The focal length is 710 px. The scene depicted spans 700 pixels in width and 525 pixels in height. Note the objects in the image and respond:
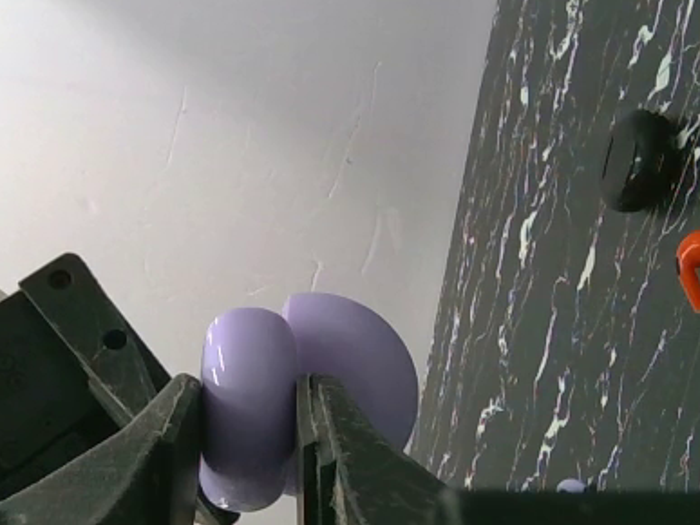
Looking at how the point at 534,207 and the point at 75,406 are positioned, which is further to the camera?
the point at 534,207

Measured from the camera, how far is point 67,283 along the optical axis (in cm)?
23.5

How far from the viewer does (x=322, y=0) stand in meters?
0.791

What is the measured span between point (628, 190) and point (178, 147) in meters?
0.559

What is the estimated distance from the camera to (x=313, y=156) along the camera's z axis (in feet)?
2.649

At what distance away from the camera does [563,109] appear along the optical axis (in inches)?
20.22

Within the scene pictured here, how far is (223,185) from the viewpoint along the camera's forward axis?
2.633ft

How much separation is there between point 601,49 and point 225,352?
1.301 ft

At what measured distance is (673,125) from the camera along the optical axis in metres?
0.352

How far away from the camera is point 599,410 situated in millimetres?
371

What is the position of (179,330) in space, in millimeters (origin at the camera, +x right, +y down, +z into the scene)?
(-199, 79, 816)

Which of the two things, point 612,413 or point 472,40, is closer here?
point 612,413

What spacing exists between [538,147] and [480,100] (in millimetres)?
243

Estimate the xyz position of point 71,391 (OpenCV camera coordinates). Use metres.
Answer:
(-0.095, 0.044, 0.233)

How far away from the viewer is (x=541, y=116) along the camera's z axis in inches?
21.95

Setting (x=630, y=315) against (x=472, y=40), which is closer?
(x=630, y=315)

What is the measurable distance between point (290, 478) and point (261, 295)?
2.225 feet
